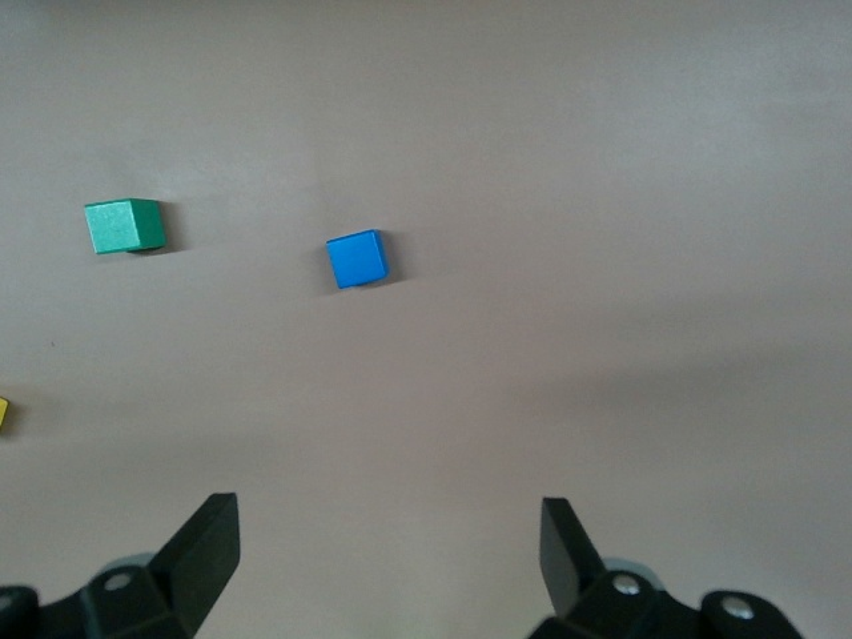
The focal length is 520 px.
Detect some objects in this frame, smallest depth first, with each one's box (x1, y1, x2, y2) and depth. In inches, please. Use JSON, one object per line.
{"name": "green cube", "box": [85, 198, 166, 254], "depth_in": 20.0}
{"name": "blue cube", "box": [326, 229, 389, 289], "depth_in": 20.2}

